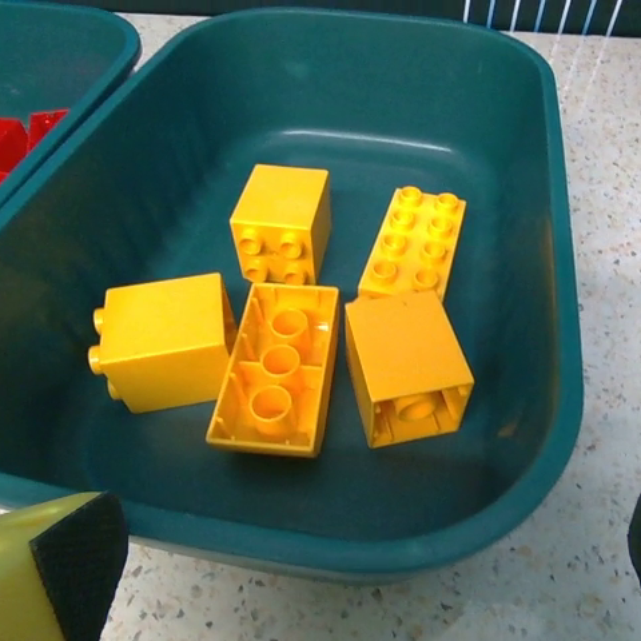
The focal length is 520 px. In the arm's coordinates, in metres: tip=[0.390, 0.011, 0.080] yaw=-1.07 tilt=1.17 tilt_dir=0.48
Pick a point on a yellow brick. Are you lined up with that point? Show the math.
Yellow brick: at (167, 333)
Where the gripper would land if lowered vertically: (375, 531)
Offset right in the picture: about -0.064 m
Offset up in the picture: about 0.071 m
Picture right, in the arm's axes = (cos(yaw), sin(yaw)) = (cos(-1.07), sin(-1.07)) = (0.480, -0.877)
Picture up, in the arm's axes = (-sin(yaw), cos(yaw)) = (0.877, 0.480)
Move = offset right * picture right + offset up * picture up = -0.064 * (0.480, -0.877) + 0.071 * (0.877, 0.480) = (0.032, 0.090) m
Goal = tip + move = (0.390, 0.011) + (0.032, 0.090) = (0.422, 0.101) m
Length of the move = sqrt(0.032^2 + 0.090^2) = 0.096 m
Lined up (within 0.02 m)? 0.096 >= 0.02, so no
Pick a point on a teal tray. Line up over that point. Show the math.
Teal tray: at (437, 106)
Where the gripper would land if lowered vertically: (375, 531)
Offset right in the picture: about 0.033 m
Offset up in the picture: about 0.204 m
Picture right, in the arm's axes = (cos(yaw), sin(yaw)) = (cos(-1.07), sin(-1.07)) = (0.480, -0.877)
Picture up, in the arm's axes = (-sin(yaw), cos(yaw)) = (0.877, 0.480)
Move = offset right * picture right + offset up * picture up = 0.033 * (0.480, -0.877) + 0.204 * (0.877, 0.480) = (0.195, 0.069) m
Goal = tip + move = (0.390, 0.011) + (0.195, 0.069) = (0.585, 0.080) m
Length of the move = sqrt(0.195^2 + 0.069^2) = 0.207 m
Lined up already (within 0.02 m)? 0.207 >= 0.02, so no
